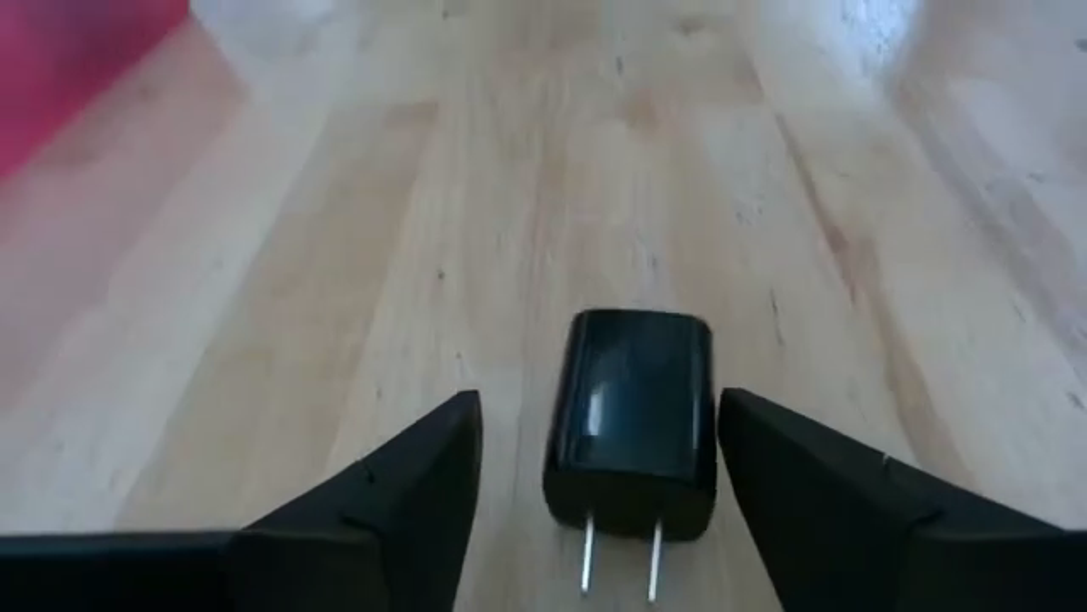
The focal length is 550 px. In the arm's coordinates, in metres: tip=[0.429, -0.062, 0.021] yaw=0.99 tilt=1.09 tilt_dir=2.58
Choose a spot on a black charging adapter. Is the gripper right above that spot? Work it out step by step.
Black charging adapter: pixel (632, 417)
Going straight down, the gripper lands at: (598, 409)
Offset right in the picture ≈ 0.006 m
Offset up in the picture ≈ -0.007 m
Picture right, in the arm's axes = (cos(yaw), sin(yaw)) = (cos(0.99), sin(0.99)) = (0.549, 0.836)
Picture up, in the arm's axes = (-sin(yaw), cos(yaw)) = (-0.836, 0.549)
Move = offset right * picture right + offset up * picture up = 0.006 * (0.549, 0.836) + (-0.007) * (-0.836, 0.549) = (0.009, 0.001) m
New position = tip + move = (0.429, -0.062) + (0.009, 0.001) = (0.438, -0.061) m
Length of the move = sqrt(0.009^2 + 0.001^2) = 0.009 m
Lined up (within 0.02 m)? 0.009 < 0.02, so yes
